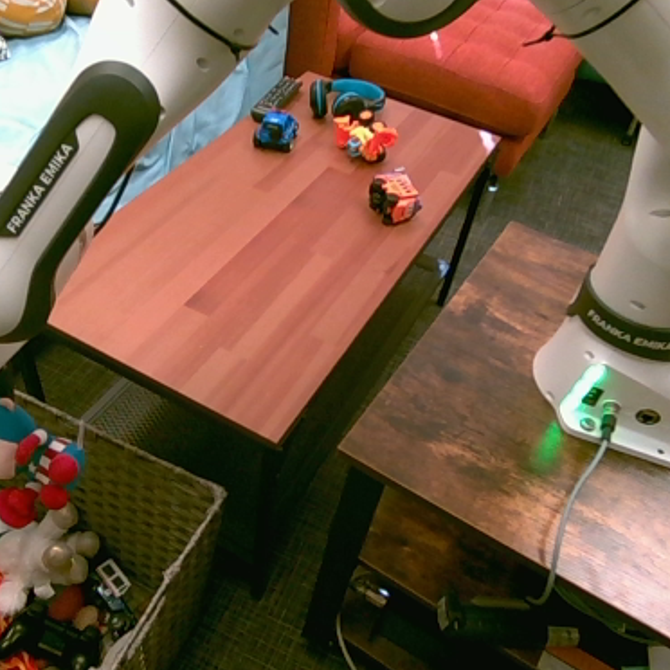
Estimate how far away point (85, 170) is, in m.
0.509
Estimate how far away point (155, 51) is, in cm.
49.3
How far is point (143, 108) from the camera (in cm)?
49.4
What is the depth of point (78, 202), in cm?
52.0
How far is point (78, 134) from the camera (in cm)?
49.6
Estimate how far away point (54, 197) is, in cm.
51.6
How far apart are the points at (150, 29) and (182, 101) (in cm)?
5.2
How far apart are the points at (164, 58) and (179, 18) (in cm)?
2.8
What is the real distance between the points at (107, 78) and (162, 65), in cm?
4.1
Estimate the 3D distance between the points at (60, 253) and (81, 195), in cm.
5.0
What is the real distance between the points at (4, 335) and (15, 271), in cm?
6.0
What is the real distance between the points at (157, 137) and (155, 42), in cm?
6.5
